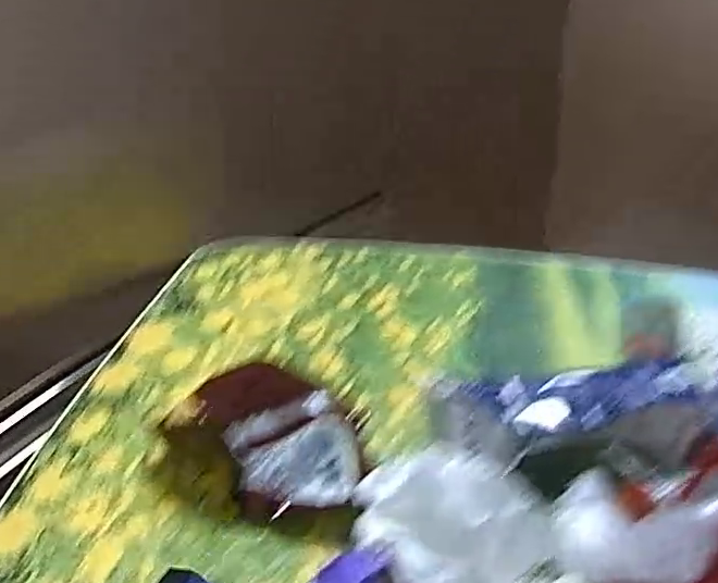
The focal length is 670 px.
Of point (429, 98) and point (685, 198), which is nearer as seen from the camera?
point (429, 98)

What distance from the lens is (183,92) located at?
0.481 metres

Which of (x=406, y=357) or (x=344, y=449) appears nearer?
(x=344, y=449)

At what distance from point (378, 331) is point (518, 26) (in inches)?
29.27

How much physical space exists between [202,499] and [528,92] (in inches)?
37.88

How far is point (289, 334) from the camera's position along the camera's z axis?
16.61 inches

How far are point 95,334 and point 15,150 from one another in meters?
0.153

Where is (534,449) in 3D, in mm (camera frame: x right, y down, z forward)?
(76, 68, 277)

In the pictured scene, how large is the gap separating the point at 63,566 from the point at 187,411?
0.098m

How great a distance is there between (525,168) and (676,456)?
3.079 feet

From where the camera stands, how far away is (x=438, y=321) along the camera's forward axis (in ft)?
1.418

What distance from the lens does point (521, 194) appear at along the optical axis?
116.4 centimetres

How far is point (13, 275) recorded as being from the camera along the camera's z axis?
1.302ft

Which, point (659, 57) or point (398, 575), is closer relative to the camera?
point (398, 575)

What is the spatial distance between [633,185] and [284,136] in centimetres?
84.7

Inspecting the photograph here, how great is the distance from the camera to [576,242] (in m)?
1.320

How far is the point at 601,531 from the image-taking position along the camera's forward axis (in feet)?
0.694

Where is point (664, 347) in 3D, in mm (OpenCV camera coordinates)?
(150, 26, 306)

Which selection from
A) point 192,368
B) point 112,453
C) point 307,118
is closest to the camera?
point 112,453

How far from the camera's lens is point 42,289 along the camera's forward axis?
1.378 feet

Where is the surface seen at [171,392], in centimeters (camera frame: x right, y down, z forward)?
(-10.9, 5.5, 37.2)

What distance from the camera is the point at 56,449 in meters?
0.331

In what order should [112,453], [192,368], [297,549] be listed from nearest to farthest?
[297,549], [112,453], [192,368]
